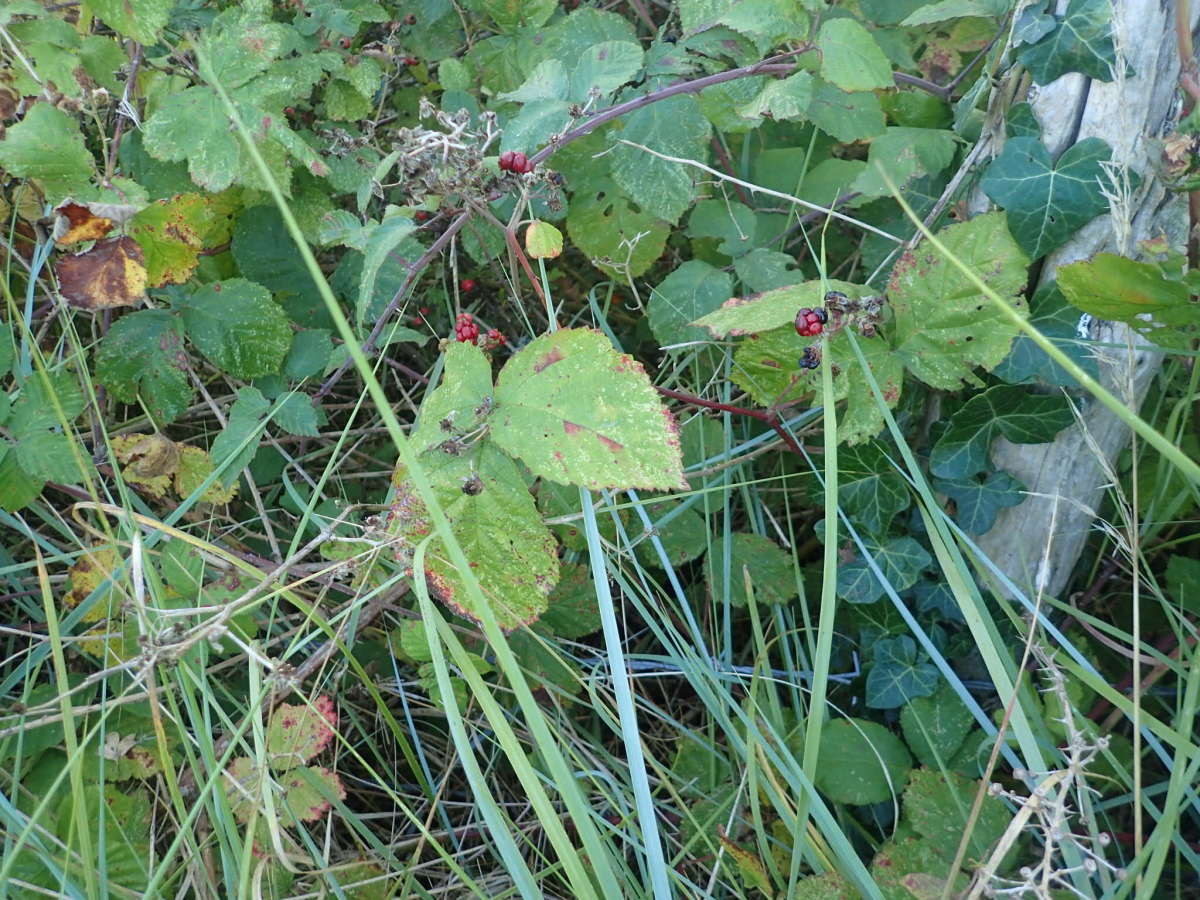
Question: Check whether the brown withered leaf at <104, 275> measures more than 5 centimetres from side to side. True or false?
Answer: False

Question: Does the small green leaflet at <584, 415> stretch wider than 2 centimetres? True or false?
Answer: True

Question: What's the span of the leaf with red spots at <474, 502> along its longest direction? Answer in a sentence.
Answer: At full length, the leaf with red spots at <474, 502> measures close to 9.3 centimetres.

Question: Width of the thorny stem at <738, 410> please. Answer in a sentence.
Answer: In reality, the thorny stem at <738, 410> is 0.3 centimetres wide.

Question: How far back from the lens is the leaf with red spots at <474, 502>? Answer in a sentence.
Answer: The distance from the camera to the leaf with red spots at <474, 502> is 41.9 centimetres.

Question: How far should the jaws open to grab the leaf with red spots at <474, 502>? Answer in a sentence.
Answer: A gripper closing on the leaf with red spots at <474, 502> needs an opening of about 4.7 centimetres.

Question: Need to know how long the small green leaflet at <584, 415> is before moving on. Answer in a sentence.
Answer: The estimated length of the small green leaflet at <584, 415> is 6.6 centimetres.

